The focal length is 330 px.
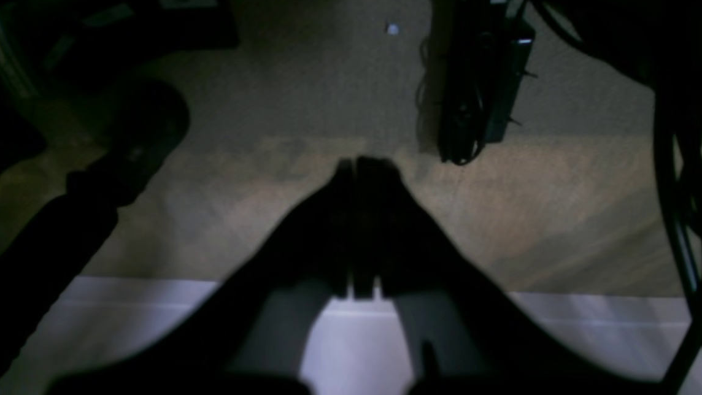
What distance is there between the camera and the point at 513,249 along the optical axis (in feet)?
2.826

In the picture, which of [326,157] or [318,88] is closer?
[318,88]

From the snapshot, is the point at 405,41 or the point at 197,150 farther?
the point at 197,150

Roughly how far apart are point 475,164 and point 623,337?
2.399ft

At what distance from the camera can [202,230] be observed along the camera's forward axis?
35.62 inches

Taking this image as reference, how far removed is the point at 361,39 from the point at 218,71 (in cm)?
26.5

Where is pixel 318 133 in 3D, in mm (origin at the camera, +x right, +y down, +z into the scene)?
(-65, -130, 683)

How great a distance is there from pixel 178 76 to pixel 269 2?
0.755ft

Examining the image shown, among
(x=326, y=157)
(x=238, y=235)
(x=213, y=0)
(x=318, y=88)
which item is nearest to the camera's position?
(x=213, y=0)

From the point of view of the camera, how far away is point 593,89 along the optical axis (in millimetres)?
577

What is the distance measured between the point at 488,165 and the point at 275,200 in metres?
0.495

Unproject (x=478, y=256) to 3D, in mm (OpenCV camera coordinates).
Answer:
(344, 158, 889)

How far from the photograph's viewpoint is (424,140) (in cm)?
67.3

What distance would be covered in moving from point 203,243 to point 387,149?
1.941 feet

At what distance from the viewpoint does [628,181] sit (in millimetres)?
699

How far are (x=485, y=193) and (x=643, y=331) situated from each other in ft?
2.280

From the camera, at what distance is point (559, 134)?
0.638 m

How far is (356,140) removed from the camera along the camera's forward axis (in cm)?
68.8

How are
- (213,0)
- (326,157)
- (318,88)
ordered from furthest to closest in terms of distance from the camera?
(326,157), (318,88), (213,0)

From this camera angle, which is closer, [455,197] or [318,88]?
[318,88]

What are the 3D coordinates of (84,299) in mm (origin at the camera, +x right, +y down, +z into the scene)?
(-785, 300, 990)

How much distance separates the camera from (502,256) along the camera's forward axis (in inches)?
34.75

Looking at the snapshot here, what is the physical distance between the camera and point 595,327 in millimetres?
934
